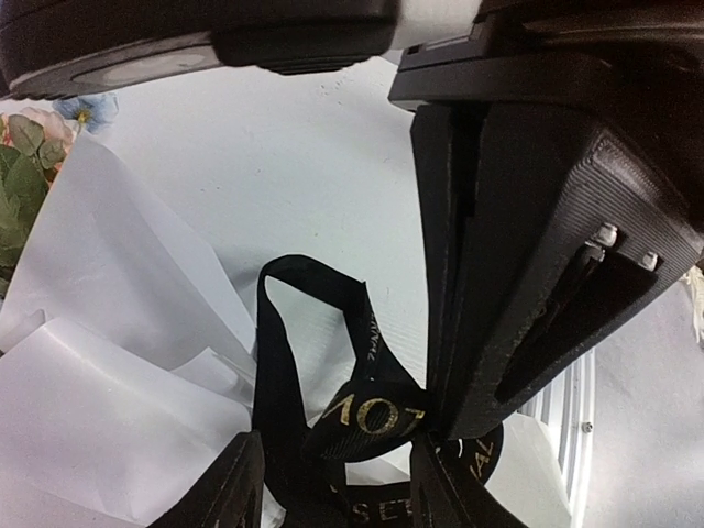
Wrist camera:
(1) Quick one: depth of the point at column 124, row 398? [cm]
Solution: 11.6 centimeters
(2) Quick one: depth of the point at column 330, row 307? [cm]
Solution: 27.6 centimeters
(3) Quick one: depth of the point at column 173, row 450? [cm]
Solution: 12.2 centimeters
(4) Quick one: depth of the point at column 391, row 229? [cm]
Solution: 33.6 centimeters
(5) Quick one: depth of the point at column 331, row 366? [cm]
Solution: 25.2 centimeters
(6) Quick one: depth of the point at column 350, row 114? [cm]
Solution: 40.4 centimeters
